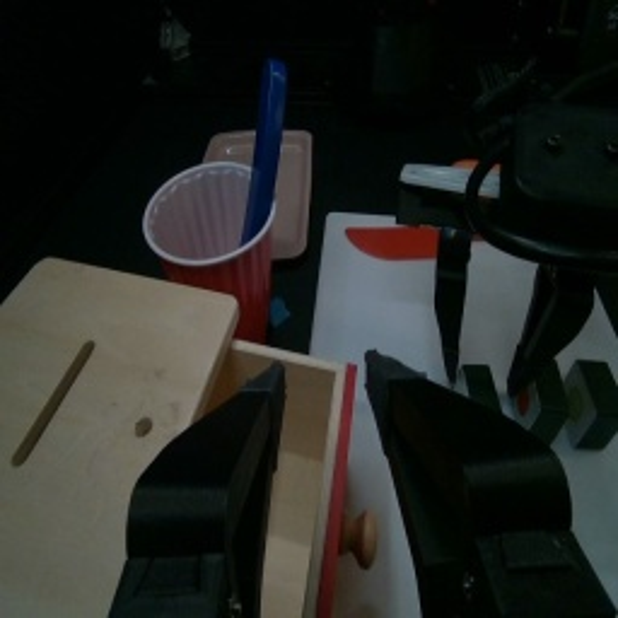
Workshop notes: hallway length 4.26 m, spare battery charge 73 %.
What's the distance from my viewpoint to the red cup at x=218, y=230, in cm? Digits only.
31.9
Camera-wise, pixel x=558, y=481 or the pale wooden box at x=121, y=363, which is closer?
pixel x=558, y=481
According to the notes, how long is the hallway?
The hallway is 4.26 m long.
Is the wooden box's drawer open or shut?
The drawer is pulled open.
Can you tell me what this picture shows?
Black robot gripper fingers reach over a pale wooden box with a drawer, near a red cup, a white board and some dark green blocks, with another gripper at the right.
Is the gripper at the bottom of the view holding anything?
Nothing between its fingers.
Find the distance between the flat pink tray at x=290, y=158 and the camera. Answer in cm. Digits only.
48.7
